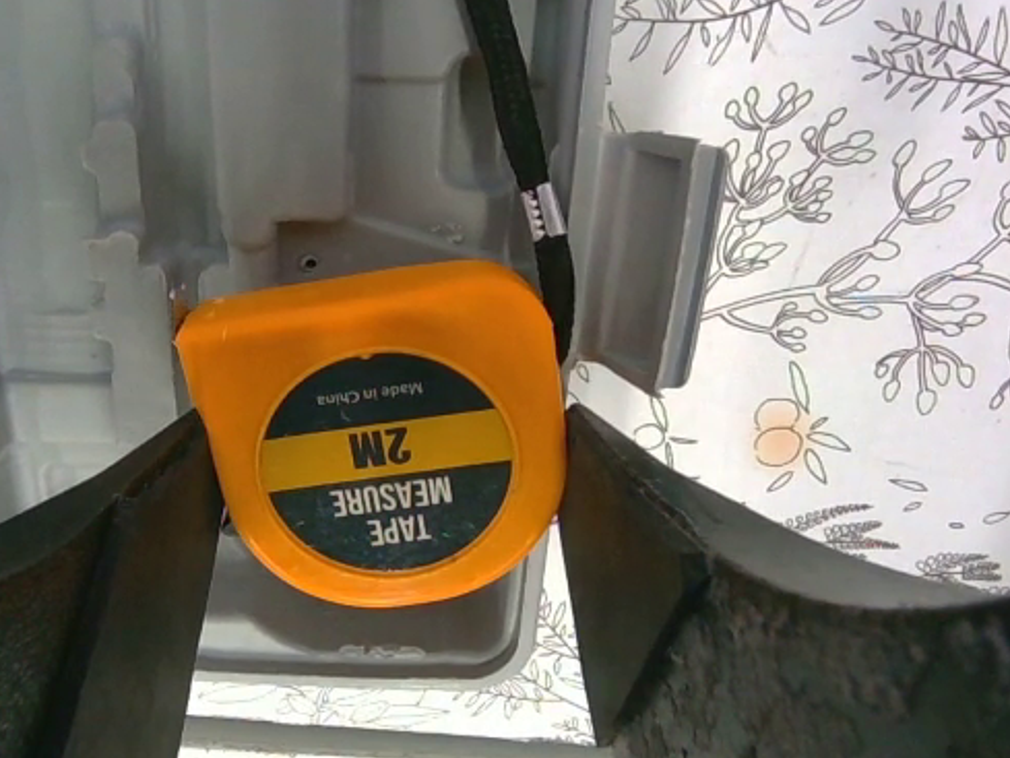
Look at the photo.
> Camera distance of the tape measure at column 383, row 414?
About 12.8 cm from the camera.
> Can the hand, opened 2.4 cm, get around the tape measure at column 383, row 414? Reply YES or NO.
NO
